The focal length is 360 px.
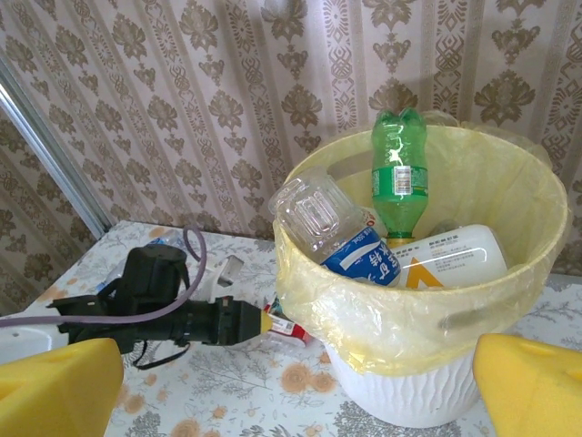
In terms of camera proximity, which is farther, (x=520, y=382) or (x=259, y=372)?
(x=259, y=372)

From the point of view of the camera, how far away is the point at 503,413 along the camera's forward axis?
0.082 meters

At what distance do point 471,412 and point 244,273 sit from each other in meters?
0.444

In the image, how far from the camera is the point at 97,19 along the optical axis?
0.585 m

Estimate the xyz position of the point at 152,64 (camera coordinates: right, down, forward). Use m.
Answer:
(-0.243, -0.265, 0.607)

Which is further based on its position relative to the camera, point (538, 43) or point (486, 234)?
point (538, 43)

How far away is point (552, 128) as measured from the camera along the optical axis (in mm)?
463

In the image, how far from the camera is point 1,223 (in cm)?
76.4

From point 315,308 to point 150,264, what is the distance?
0.796 ft

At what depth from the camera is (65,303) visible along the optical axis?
1.346 feet

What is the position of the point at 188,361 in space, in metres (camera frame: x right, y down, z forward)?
(-0.173, 0.237, 0.583)

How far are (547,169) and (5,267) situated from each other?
3.265 feet

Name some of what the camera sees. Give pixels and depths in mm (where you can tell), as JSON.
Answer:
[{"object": "clear blue-labelled bottle", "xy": [342, 232]}, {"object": "bin", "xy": [399, 401], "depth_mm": 396}, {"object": "green bottle", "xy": [397, 169], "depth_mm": 379}, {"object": "white bottle", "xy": [445, 259], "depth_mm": 320}]

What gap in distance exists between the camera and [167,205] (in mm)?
847

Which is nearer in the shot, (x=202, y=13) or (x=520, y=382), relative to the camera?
(x=520, y=382)

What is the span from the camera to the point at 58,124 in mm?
790

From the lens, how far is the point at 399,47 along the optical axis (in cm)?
46.3

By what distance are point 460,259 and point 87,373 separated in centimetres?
30.6
